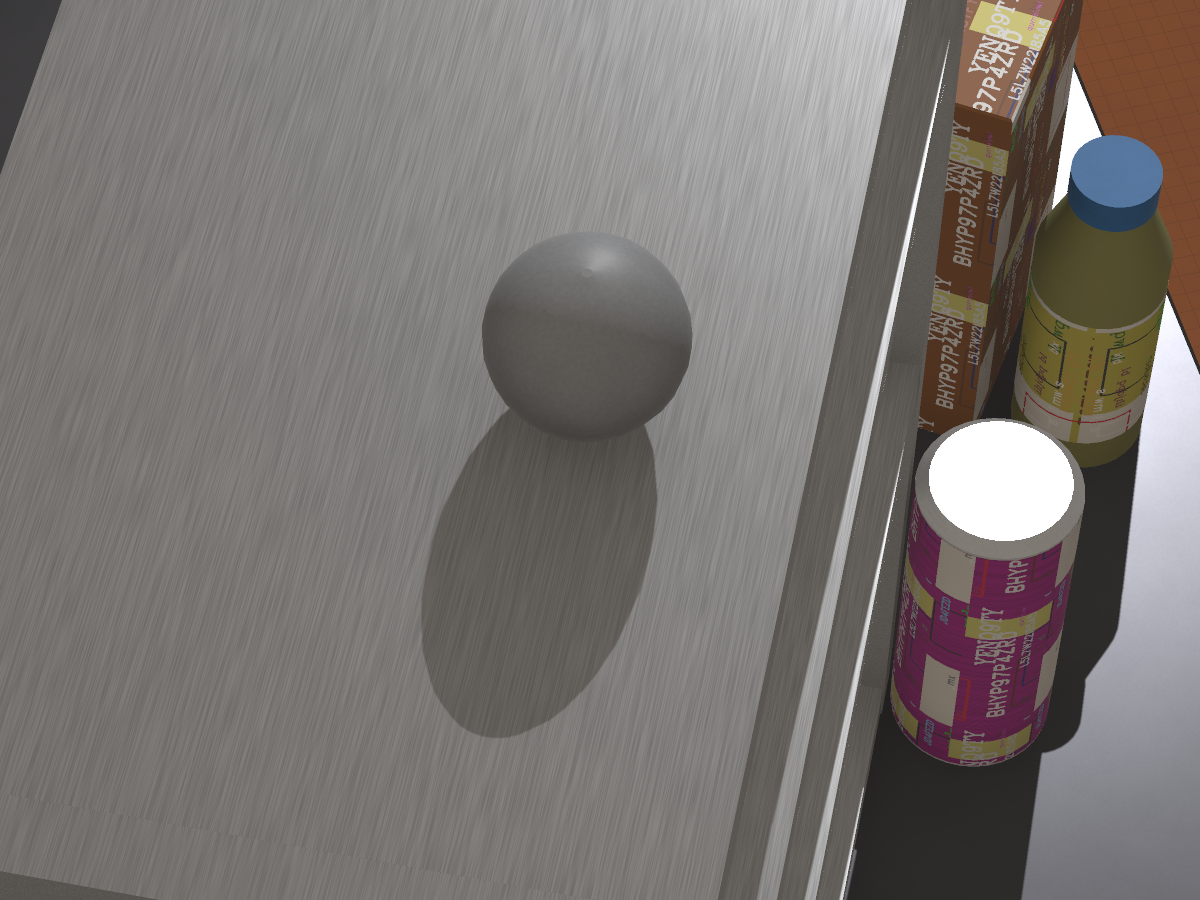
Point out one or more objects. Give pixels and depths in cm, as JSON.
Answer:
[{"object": "can", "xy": [985, 590], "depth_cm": 135.8}, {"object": "ball", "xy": [587, 336], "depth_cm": 80.4}]

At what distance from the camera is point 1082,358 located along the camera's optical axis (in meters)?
1.467

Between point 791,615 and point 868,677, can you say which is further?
point 868,677

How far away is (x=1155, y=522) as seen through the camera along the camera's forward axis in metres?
1.507

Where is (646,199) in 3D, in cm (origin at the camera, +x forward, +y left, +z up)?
(86.8, -0.9, 5.0)

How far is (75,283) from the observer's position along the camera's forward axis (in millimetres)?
855

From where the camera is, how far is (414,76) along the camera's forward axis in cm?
88.5

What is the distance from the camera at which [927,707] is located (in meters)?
1.426

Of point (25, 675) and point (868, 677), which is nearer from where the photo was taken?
point (25, 675)

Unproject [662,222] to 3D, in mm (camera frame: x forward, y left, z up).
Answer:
(864, -12, 45)

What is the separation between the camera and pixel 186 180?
0.870 meters

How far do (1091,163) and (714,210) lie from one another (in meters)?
0.574

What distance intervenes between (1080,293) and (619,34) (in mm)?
571

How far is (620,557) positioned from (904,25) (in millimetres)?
151

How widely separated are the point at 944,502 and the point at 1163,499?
0.609 ft

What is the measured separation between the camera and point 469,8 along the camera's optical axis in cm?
89.5

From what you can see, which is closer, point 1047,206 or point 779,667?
point 779,667

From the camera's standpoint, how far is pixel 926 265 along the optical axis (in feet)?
4.125
